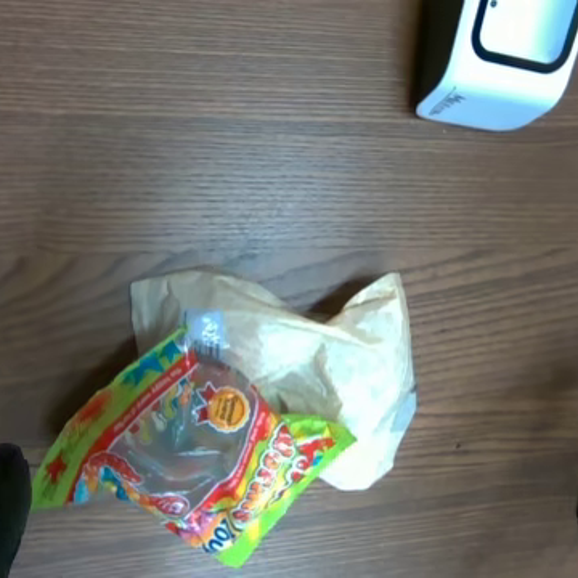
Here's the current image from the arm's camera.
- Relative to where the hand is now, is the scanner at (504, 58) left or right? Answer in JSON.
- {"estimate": "right"}
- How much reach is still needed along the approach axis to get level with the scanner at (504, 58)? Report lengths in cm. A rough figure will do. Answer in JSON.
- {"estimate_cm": 29}
